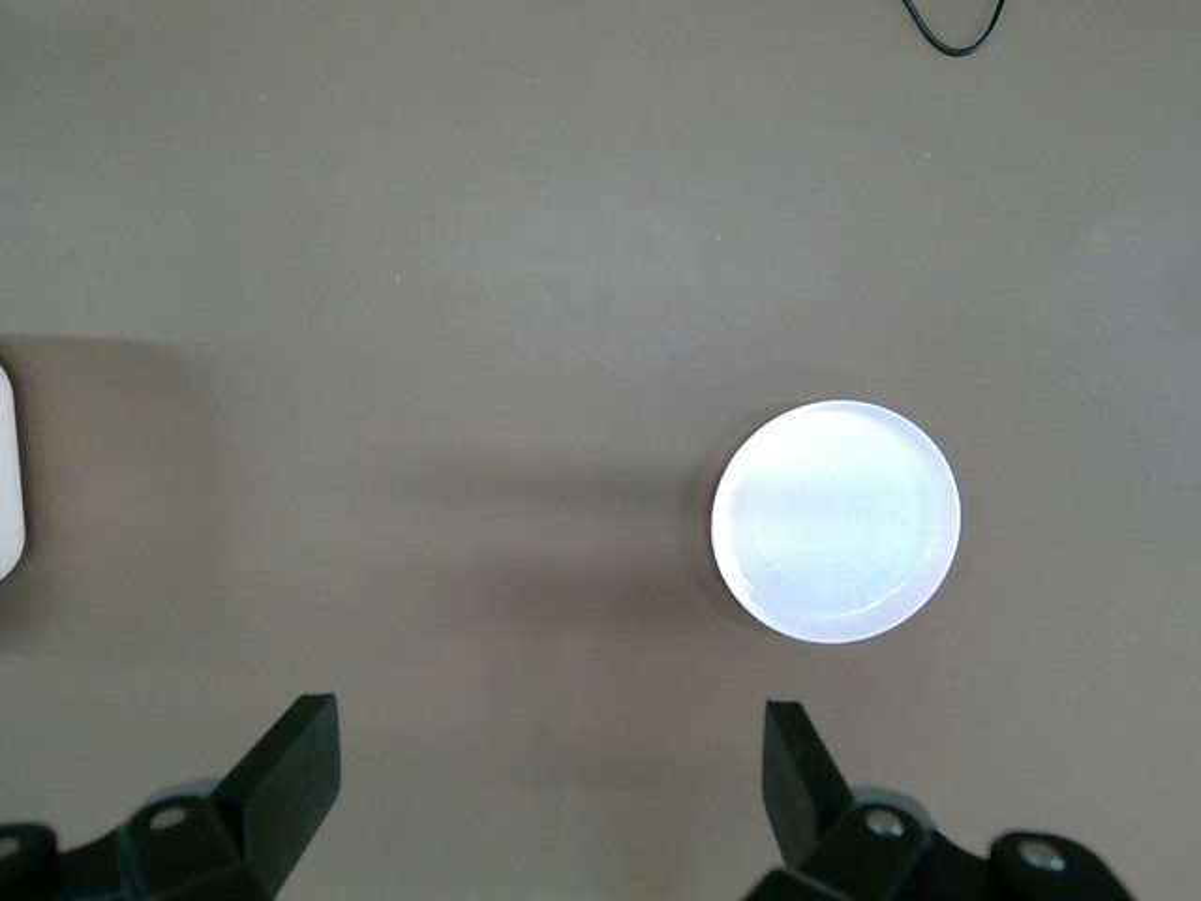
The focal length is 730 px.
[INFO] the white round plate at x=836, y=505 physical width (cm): 18.4
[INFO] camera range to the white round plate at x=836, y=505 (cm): 55.1
